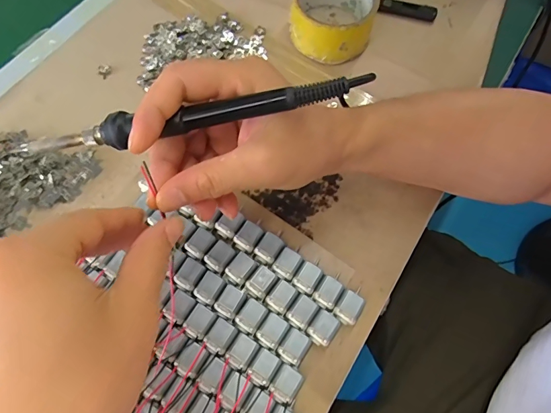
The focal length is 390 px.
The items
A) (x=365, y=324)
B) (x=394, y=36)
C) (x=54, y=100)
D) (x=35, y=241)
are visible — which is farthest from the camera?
(x=394, y=36)

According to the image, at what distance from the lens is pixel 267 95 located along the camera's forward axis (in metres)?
0.208

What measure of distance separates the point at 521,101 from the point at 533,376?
227 millimetres

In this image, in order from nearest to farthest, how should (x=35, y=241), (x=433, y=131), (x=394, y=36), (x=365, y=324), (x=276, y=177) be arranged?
(x=35, y=241) < (x=276, y=177) < (x=433, y=131) < (x=365, y=324) < (x=394, y=36)

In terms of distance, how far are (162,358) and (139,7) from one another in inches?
14.40

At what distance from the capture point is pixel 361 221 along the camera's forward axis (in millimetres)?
343

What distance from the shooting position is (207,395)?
0.281 metres

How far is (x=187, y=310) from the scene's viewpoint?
0.302 meters

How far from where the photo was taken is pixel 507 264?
3.582 ft

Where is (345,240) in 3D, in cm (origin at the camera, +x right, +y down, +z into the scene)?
(6.0, 2.9, 33.6)

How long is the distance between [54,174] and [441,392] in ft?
1.438

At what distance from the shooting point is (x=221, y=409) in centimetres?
27.7

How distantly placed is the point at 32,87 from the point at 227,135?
25.3 cm

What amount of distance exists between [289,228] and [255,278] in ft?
0.181

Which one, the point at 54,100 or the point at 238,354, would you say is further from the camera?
the point at 54,100

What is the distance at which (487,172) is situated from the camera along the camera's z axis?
0.309m

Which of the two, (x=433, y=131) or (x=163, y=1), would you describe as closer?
(x=433, y=131)

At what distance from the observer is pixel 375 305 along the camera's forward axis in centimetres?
31.9

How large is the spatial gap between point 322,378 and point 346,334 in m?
0.038

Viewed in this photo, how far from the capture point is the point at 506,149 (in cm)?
29.6

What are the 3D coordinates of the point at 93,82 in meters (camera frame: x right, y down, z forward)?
(-0.184, -0.126, 0.386)

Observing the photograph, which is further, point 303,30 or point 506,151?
point 303,30

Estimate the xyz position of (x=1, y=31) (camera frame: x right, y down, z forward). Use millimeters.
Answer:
(-788, -503, 1093)
